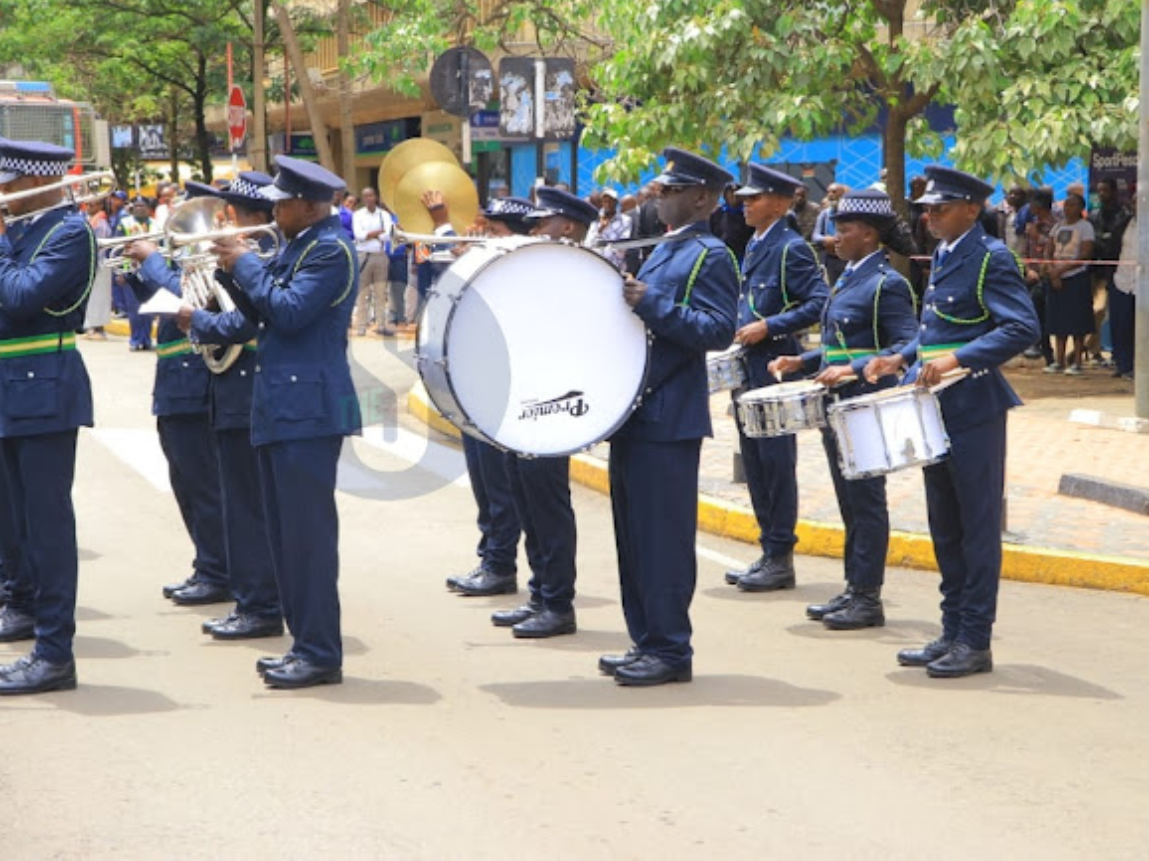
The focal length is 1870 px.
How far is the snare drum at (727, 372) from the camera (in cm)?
905.5
